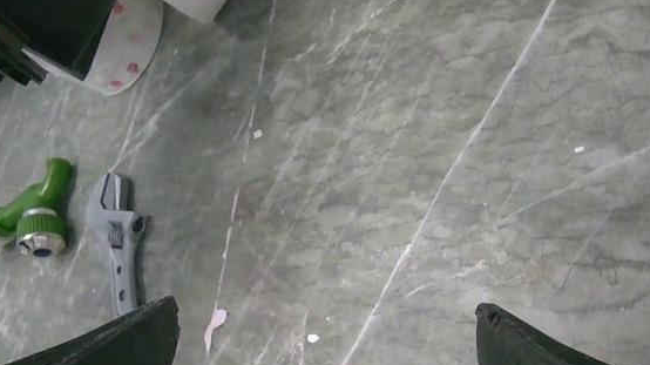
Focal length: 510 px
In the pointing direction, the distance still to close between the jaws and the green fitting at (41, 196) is 245 mm.
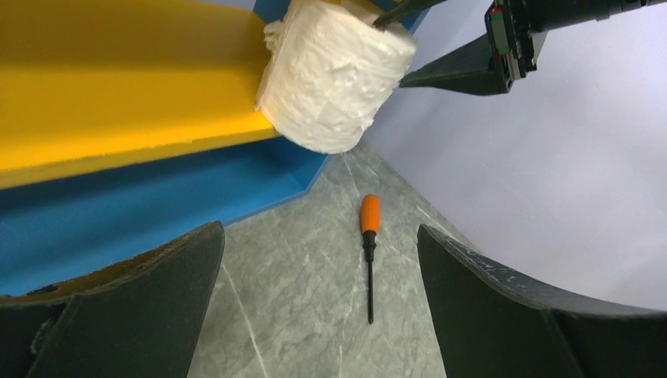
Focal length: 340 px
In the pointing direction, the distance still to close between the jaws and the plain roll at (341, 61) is 137 mm.
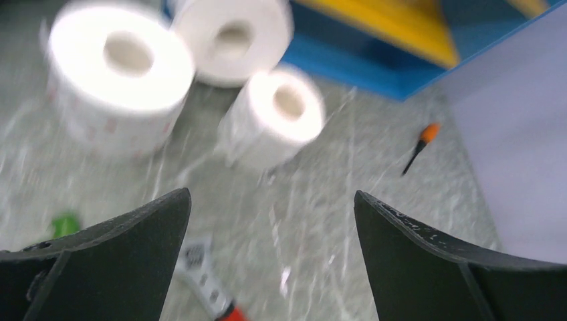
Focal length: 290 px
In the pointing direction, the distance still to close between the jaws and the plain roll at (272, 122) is 149 mm.
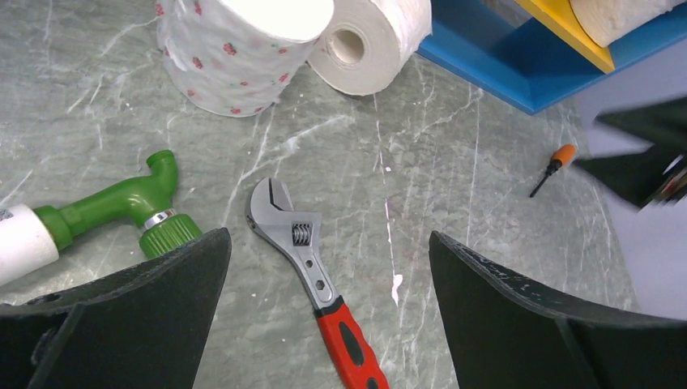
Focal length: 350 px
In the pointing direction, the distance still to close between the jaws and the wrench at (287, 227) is 89 mm.
